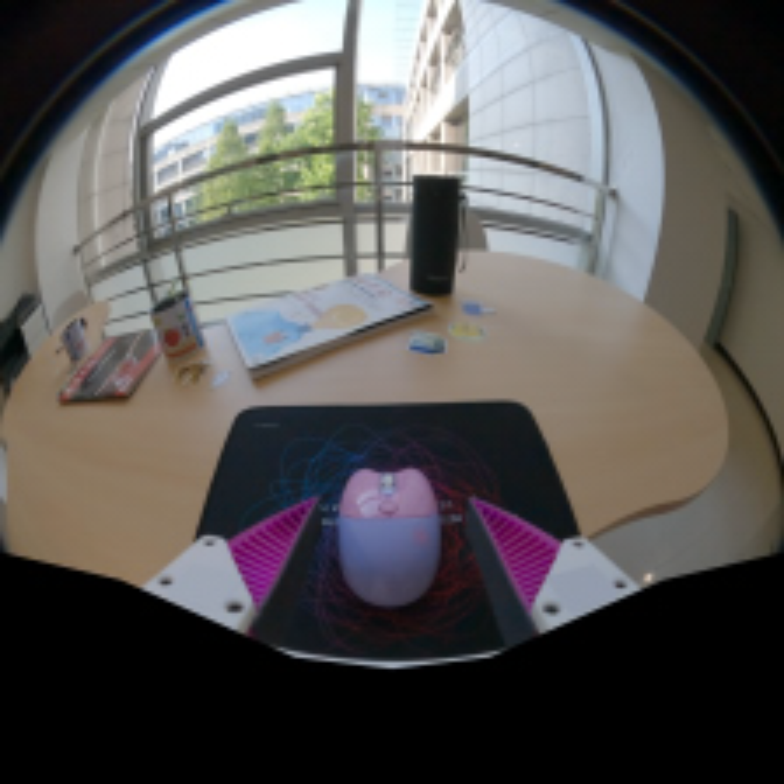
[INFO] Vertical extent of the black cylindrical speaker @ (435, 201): 197 mm
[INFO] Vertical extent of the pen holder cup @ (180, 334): 84 mm
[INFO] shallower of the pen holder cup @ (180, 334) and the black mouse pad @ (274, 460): The black mouse pad
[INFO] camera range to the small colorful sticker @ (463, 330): 421 mm
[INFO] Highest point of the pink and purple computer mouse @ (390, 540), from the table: 44 mm
